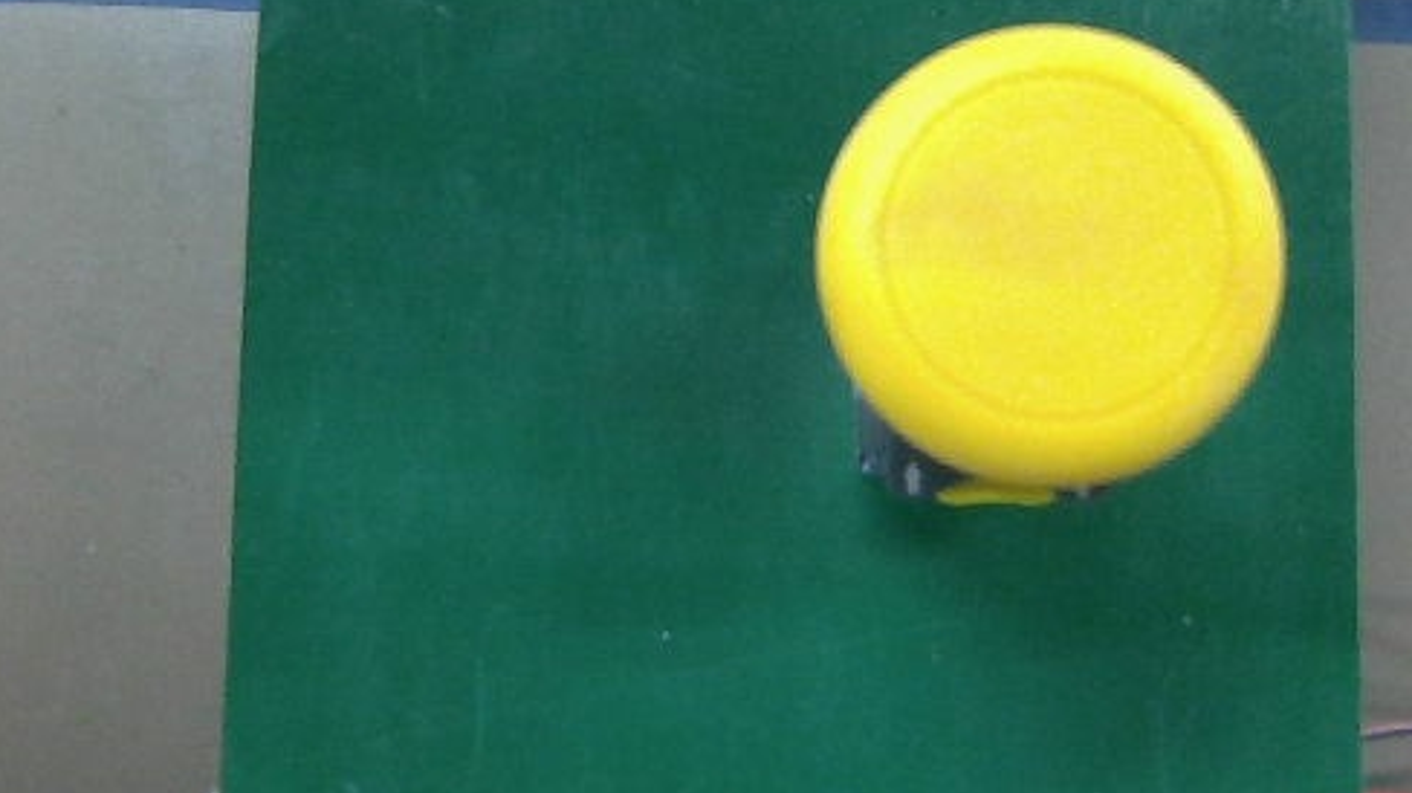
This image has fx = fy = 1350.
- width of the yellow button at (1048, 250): 46mm
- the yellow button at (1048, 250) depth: 128mm
